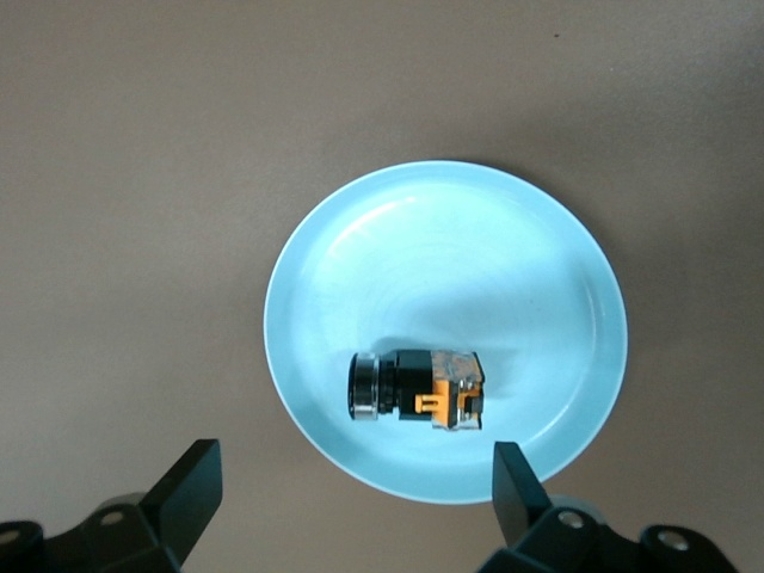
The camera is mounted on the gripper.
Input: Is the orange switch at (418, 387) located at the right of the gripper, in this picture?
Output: Yes.
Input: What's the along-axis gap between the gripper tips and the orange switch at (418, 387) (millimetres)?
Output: 62 millimetres.
